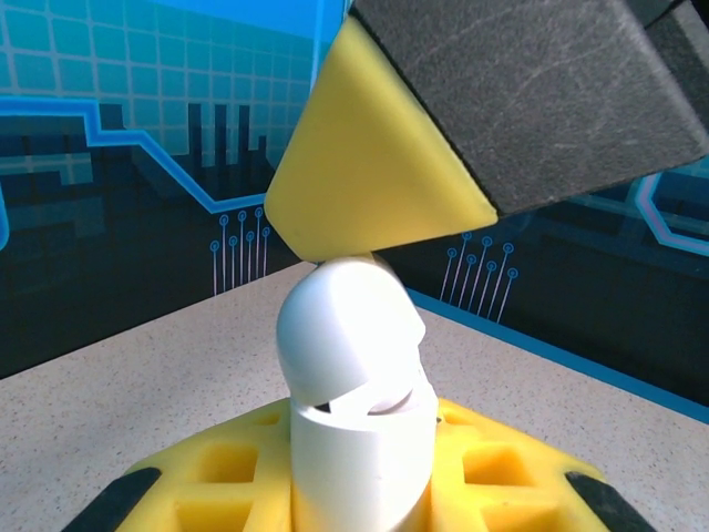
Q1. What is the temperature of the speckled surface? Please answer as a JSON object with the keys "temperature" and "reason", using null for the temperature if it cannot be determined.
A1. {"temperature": null, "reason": "The temperature of the surface cannot be determined from a photo."}

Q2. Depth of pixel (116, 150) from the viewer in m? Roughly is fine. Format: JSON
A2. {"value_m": 0.50}

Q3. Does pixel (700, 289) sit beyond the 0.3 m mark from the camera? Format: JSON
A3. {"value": true}

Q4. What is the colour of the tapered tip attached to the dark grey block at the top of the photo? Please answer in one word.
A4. Yellow

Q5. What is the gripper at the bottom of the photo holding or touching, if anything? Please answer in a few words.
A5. A white, rounded object with a domed top

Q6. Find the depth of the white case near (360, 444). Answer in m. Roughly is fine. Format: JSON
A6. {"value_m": 0.05}

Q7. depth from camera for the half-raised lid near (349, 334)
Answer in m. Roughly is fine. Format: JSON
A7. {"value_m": 0.05}

